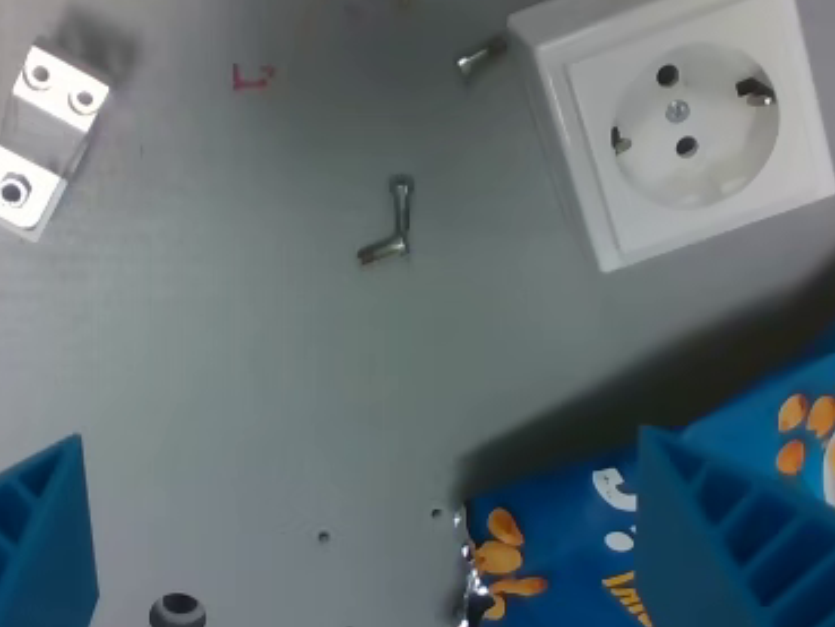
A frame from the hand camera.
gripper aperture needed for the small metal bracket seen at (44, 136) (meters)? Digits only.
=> 0.021
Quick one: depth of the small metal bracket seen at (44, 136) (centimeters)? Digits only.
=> 35.4
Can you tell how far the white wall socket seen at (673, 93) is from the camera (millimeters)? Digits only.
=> 345
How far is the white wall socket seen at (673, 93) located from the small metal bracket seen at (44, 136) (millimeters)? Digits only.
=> 161
